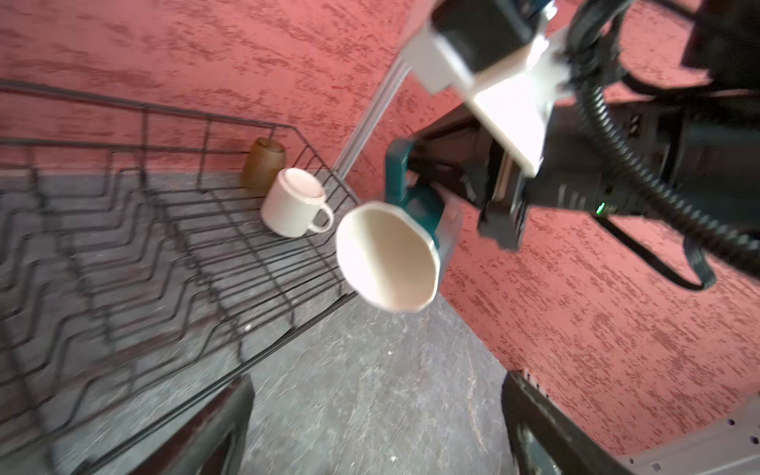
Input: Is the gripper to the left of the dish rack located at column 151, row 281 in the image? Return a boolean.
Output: false
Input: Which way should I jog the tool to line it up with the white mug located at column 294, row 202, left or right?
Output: left
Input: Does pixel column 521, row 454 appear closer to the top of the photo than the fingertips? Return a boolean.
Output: false
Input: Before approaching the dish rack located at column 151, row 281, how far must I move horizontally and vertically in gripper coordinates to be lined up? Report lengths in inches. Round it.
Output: 10 left, then 4 down
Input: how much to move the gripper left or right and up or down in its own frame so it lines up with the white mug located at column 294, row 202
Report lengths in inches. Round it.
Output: 5 left, then 2 down
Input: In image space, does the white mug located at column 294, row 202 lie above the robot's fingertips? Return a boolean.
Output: true
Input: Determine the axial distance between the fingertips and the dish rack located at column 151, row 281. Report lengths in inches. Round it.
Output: 8
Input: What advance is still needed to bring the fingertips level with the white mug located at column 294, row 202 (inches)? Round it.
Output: 13
